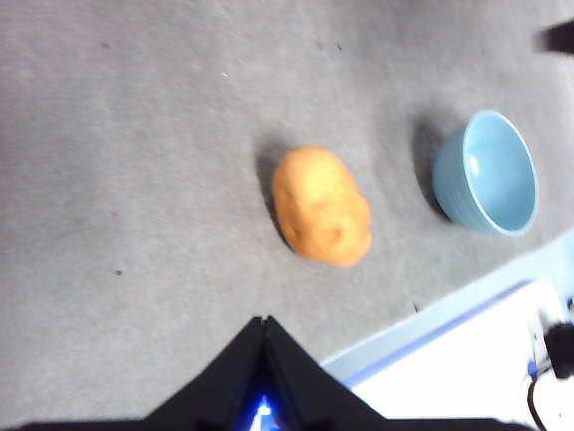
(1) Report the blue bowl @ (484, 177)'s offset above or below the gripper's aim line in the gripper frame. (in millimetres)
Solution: 36 millimetres down
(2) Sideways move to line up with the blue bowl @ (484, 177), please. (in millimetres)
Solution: 238 millimetres right
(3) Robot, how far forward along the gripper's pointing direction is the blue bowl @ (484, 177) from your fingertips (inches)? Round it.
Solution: roughly 15 inches
